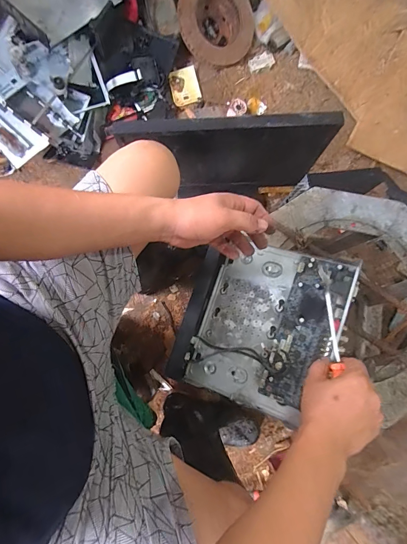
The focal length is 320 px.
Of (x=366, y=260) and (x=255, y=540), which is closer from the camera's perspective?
(x=255, y=540)

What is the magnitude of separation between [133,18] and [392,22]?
0.826 m

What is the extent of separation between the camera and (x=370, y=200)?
24.01 inches

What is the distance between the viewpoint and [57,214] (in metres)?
0.325

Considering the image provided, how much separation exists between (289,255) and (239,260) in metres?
0.083

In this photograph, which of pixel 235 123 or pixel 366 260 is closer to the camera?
pixel 235 123

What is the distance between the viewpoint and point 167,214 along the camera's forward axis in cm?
35.4

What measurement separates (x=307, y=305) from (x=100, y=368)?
0.323 m

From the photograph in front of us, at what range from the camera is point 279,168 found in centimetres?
86.6

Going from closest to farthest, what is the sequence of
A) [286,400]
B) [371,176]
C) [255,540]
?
[255,540], [286,400], [371,176]

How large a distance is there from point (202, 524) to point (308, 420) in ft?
0.688

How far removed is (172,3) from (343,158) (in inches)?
28.24

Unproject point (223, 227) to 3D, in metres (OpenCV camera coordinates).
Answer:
(0.021, -0.049, 0.359)

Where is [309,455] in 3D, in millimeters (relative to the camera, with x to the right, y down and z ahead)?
(107, 188, 329)

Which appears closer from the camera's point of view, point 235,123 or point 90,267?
point 90,267

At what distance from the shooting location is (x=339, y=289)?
491mm

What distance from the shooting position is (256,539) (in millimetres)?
279

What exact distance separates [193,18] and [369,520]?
1307mm

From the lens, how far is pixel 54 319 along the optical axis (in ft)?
1.322

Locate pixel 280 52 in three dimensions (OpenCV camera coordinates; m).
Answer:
(0.240, -0.700, 1.055)

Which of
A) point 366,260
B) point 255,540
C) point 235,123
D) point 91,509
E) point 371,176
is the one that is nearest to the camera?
point 255,540

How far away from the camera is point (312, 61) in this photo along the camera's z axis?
1053mm

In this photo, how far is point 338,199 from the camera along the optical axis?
2.006 feet
